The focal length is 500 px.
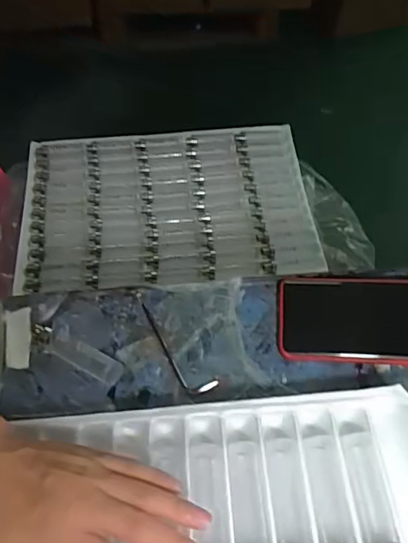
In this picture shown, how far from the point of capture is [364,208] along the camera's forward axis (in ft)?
4.189

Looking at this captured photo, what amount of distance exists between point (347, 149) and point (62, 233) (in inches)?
29.33

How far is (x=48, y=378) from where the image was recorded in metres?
0.422

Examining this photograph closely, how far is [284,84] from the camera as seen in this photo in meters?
1.145

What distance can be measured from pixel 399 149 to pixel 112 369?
3.176 ft

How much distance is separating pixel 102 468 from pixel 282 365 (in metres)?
0.174

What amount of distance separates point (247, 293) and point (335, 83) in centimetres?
80.8

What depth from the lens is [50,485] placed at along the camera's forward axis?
0.296 m

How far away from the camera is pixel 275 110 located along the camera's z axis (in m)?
1.177

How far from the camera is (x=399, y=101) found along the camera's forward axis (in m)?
1.050

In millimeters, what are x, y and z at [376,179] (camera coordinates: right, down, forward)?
(424, -226, 1222)

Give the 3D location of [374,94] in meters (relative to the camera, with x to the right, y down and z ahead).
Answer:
(0.366, -0.381, 1.065)

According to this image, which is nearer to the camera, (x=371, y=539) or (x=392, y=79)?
(x=371, y=539)

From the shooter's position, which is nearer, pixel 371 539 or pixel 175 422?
pixel 371 539

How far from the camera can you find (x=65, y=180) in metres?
0.838

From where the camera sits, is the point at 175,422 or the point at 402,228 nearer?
the point at 175,422

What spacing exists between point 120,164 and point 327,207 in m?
0.388

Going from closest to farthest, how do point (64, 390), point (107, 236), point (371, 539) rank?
point (371, 539), point (64, 390), point (107, 236)

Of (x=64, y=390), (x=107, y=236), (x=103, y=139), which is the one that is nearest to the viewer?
(x=64, y=390)

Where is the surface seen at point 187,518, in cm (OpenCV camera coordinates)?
(-1.0, 14.6, 29.9)

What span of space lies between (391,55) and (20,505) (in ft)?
3.368

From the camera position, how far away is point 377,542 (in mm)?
320

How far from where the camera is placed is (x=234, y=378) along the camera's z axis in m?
0.418
